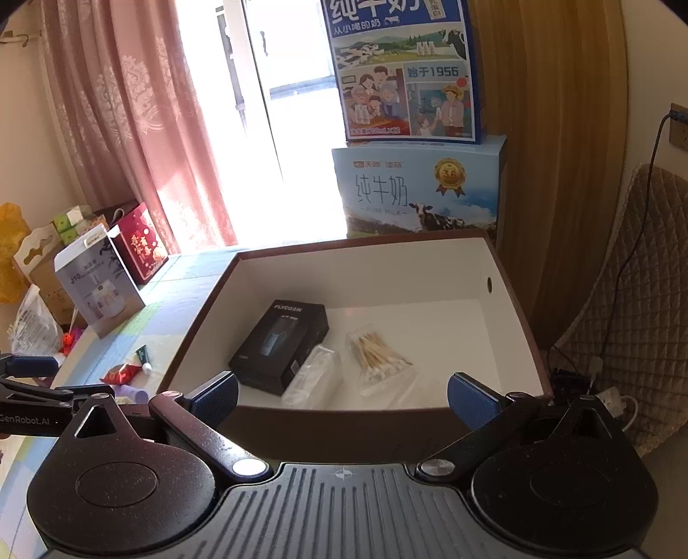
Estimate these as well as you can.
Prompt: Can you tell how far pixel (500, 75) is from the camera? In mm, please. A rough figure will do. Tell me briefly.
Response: It's about 430 millimetres away.

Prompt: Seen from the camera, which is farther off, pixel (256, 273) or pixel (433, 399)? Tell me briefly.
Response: I'd go with pixel (256, 273).

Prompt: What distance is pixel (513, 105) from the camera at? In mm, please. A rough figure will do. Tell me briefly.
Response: 462 millimetres from the camera.

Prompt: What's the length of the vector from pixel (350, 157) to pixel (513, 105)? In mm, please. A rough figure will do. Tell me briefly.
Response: approx 337 millimetres

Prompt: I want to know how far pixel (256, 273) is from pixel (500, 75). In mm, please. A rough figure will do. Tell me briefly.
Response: Around 555 millimetres, point to point.

